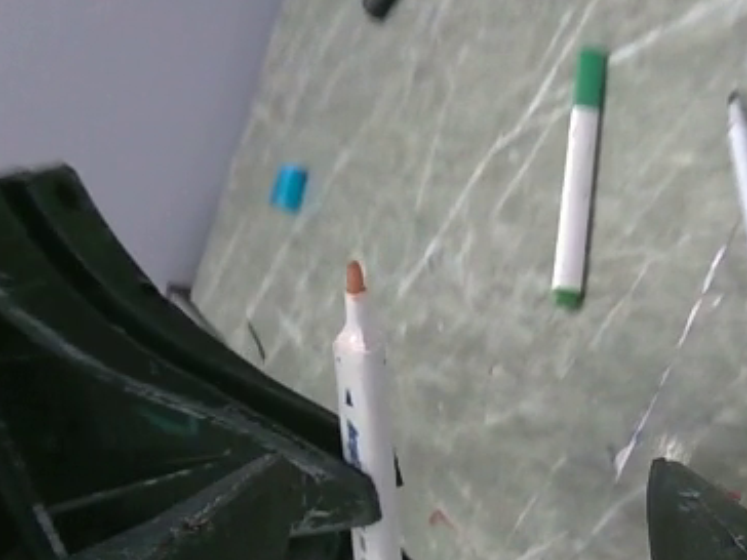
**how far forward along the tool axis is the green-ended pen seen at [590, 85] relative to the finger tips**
Close to 266mm.

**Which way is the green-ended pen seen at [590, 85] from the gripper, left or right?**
Going by the photo, right.

